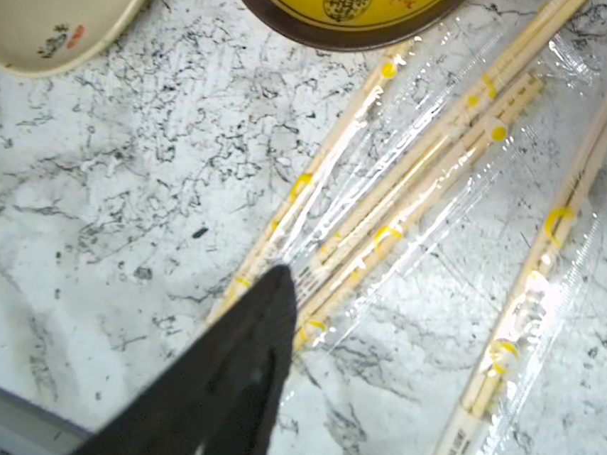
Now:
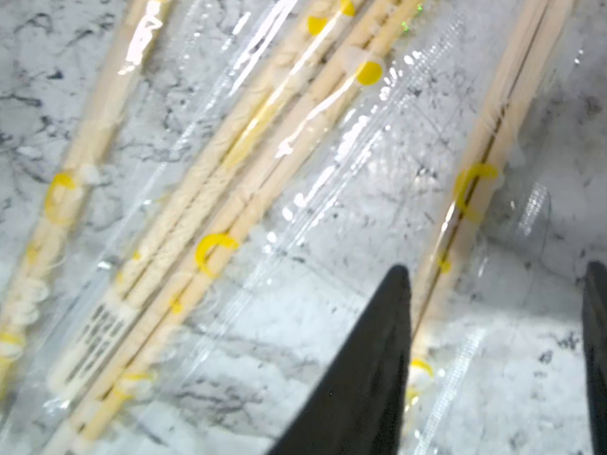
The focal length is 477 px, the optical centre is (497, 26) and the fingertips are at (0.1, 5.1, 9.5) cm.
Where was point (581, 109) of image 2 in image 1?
out of view
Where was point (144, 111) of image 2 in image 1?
[358, 144]
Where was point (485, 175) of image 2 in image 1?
[566, 215]
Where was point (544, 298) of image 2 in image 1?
[594, 305]
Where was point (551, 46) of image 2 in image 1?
out of view
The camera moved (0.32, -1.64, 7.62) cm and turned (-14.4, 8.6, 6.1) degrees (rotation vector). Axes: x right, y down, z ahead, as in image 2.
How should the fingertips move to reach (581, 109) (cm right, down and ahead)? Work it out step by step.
Same point in image 1: out of view, so can't triangulate
Depth ≈ 10.7 cm
Right of the camera = (x - centre x) · depth / focal length = (581 - 497) · 10.7 / 477 = 1.9 cm
Down from the camera = (y - centre y) · depth / focal length = (109 - 26) · 10.7 / 477 = 1.9 cm
Offset = (right, down, depth) - fingertips = (1.9, 1.9, 10.7) - (0.1, 5.1, 9.5) = (1.8, -3.2, 1.2) cm
Between the fingers? no
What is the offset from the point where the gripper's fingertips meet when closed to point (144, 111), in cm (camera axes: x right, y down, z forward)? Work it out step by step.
Same point in image 1: (358, 144)
Lens distortion: small
Without the rotation = (358, 144) rotated by (14.4, -8.6, -6.1) degrees = (290, 43)
Disparity in x = 290 - 144 = 146 px
Pixels from centre = 290 - 497 = -207 px
Depth = (focal length · move right - pixels from centre · move ahead) / disparity = (477 · 0.32 - (-207) · 7.62) / 146 = (152.64 - (-1577.34)) / 146 = 1729.98 / 146 = 11.8 cm
Right of the camera = (x - centre x) · depth / focal length = (144 - 497) · 11.8 / 477 = -8.7 cm
Down from the camera = (y - centre y) · depth / focal length = (111 - 26) · 11.8 / 477 = 2.1 cm
Offset = (right, down, depth) - fingertips = (-8.7, 2.1, 11.8) - (0.1, 5.1, 9.5) = (-8.8, -3.0, 2.3) cm
Between the fingers? no
